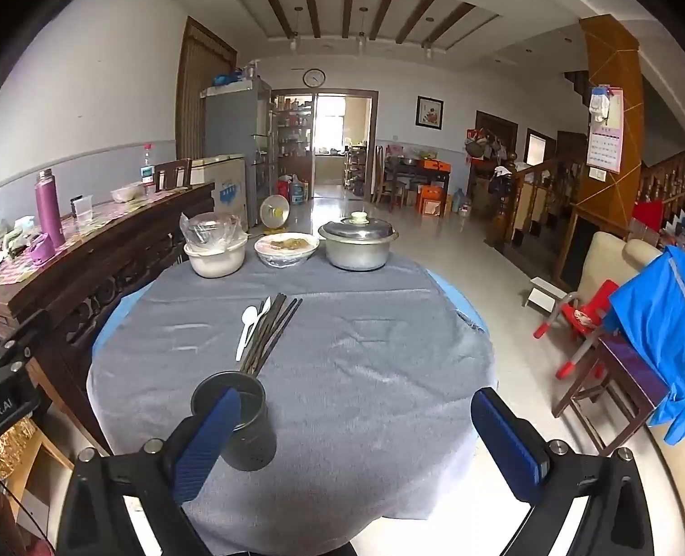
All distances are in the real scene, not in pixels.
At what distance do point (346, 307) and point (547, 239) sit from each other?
3059 millimetres

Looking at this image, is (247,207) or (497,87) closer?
(247,207)

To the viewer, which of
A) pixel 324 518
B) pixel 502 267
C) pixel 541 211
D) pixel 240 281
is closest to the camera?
pixel 324 518

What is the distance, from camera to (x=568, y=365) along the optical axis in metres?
1.069

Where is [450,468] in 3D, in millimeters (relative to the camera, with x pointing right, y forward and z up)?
(136, 271, -238)

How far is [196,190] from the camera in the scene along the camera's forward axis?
92.8cm

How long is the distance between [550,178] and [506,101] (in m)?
2.552

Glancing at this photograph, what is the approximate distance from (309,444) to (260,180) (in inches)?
128.02

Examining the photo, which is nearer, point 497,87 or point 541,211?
point 541,211

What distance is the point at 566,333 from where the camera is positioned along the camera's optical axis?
1.480 metres

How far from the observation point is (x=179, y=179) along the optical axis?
53.42 inches

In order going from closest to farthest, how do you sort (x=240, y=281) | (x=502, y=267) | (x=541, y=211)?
1. (x=240, y=281)
2. (x=502, y=267)
3. (x=541, y=211)

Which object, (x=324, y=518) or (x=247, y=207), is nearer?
(x=324, y=518)

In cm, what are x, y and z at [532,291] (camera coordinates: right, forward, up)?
(141.3, 172.2, -6.4)

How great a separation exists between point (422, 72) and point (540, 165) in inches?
107.24

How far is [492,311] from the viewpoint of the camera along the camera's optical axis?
1.705m

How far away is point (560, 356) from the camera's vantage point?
4.182ft

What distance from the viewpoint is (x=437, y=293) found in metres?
0.654

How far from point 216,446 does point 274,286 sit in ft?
1.928

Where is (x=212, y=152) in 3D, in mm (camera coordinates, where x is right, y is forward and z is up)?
(-1481, 2713, 1464)

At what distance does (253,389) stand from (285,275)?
46.1 centimetres

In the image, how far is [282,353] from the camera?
1.470ft

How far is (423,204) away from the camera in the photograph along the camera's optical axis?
4136mm
